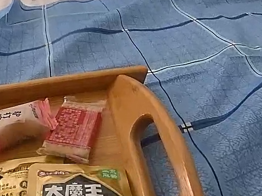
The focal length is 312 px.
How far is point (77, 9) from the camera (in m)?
0.491
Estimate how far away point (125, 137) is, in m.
0.229
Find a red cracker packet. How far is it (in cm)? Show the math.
Pixel: (74, 129)
Endpoints: (57, 123), (96, 136)
Apparent size = sqrt((96 - 57)^2 + (136 - 123)^2) = 41 px
Actual size: about 3.3 cm
Depth = focal length * actual size / apparent size = 312 * 3.3 / 41 = 25.1 cm
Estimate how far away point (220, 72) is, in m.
0.287
